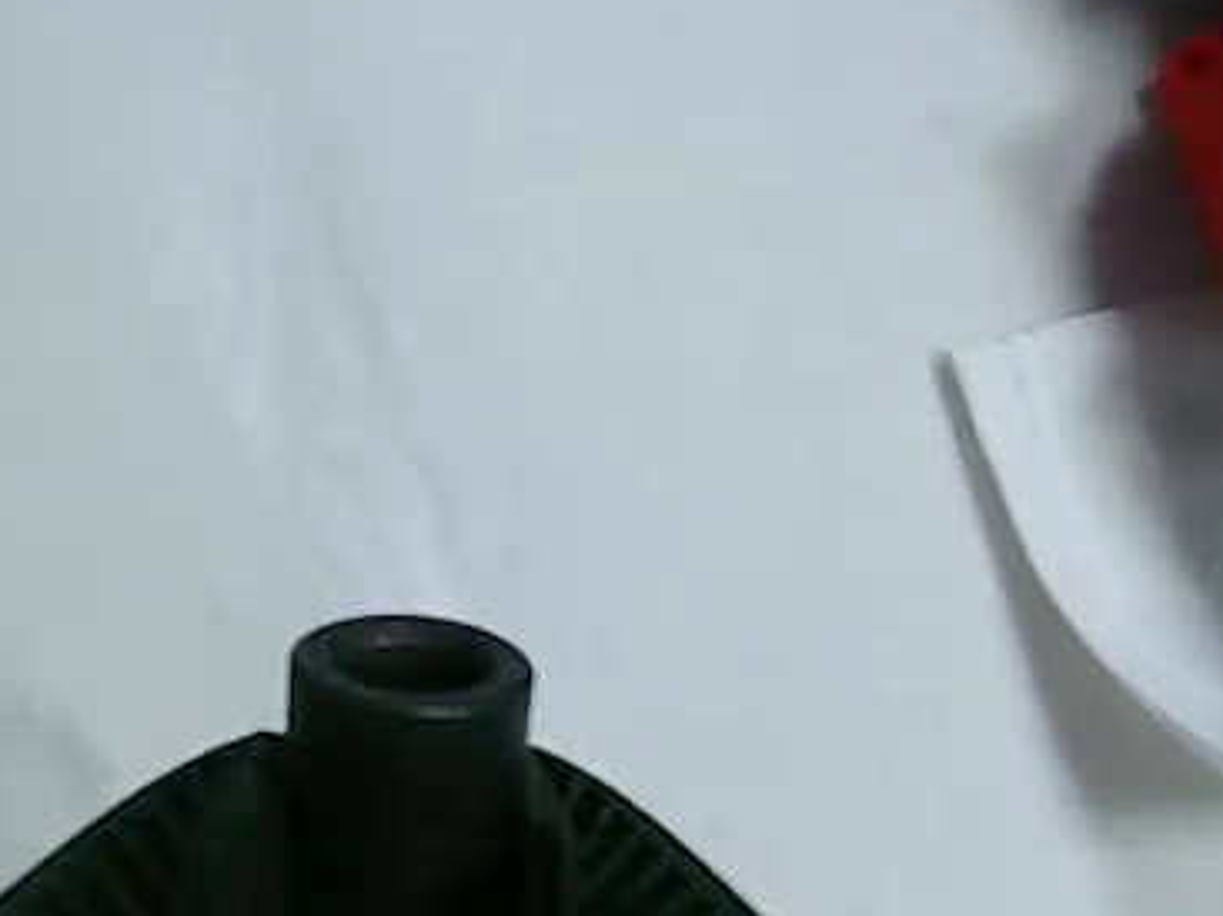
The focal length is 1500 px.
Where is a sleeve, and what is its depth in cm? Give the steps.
Location: (409, 777)
Edges: (291, 862), (528, 869)
Size in the image = √((528 − 291)² + (869 − 862)²) = 237 px
Actual size ≈ 2.1 cm
Distance = focal length × actual size ÷ size in the image = 1500 × 2.1 ÷ 237 = 13.3 cm
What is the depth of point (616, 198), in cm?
28.6
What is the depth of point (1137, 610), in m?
0.27
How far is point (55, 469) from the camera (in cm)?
26.8
